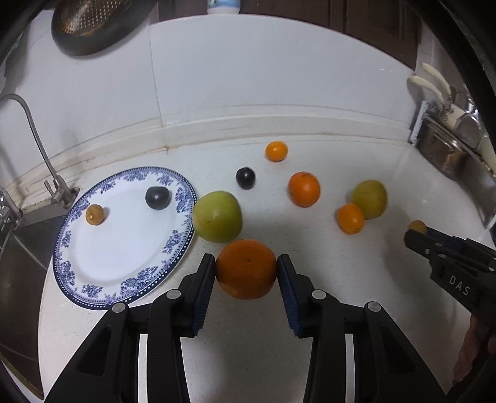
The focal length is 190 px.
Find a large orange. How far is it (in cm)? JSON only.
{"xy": [245, 266], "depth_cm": 10.0}
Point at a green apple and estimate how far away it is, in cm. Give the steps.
Position in the image: (217, 219)
Edges: (213, 191), (220, 242)
Size in pixels = √((220 − 213)² + (242 − 191)²) = 51 px
Actual size ≈ 4.6 cm
Depth = focal length × actual size / size in pixels = 190 × 4.6 / 51 = 17.1 cm
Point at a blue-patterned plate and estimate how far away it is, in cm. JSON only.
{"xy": [114, 260], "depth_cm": 16.4}
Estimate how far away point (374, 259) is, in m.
0.170
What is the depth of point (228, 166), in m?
0.283
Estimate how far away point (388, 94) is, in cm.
32.5
